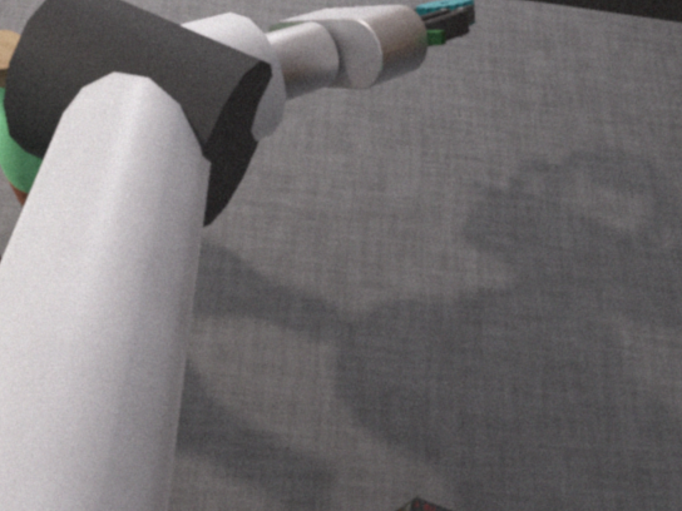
Subtracting the depth of the spot at pixel [125, 73] from that of the spot at pixel [276, 44] gives 8.6 centimeters.
Subtracting the depth of the spot at pixel [10, 170] from that of the spot at pixel [509, 217] gives 20.5 centimeters.
Subtracting the depth of the spot at pixel [213, 177] from that of the spot at pixel [287, 29] gives 7.2 centimeters.
Relative to the camera, the spot at pixel [77, 302] sits at a depth of 24.0 centimeters.
Between the spot at pixel [509, 217] and the spot at pixel [10, 170], the distance is 44.1 centimeters.
